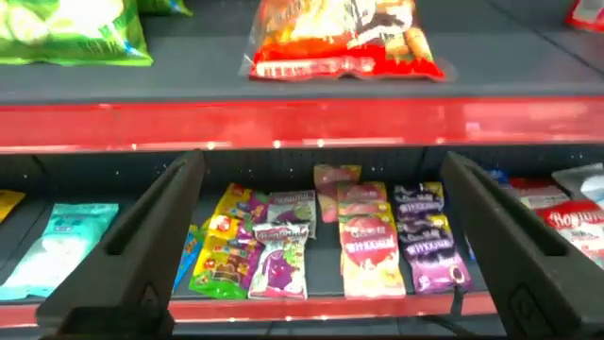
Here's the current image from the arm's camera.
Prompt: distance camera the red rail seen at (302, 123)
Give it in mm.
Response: 268

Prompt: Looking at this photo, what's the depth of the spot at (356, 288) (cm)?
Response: 57.0

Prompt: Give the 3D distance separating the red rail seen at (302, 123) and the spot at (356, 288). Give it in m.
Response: 0.405

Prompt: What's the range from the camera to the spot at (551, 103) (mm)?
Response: 268

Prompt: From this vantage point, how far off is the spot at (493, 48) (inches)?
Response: 13.2

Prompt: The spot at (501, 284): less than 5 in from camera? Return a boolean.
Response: True

